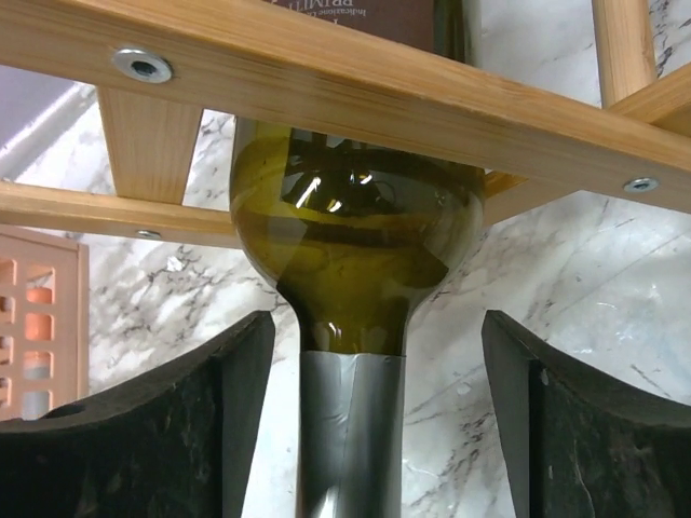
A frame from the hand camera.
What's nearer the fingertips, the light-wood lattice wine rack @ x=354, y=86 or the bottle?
The bottle.
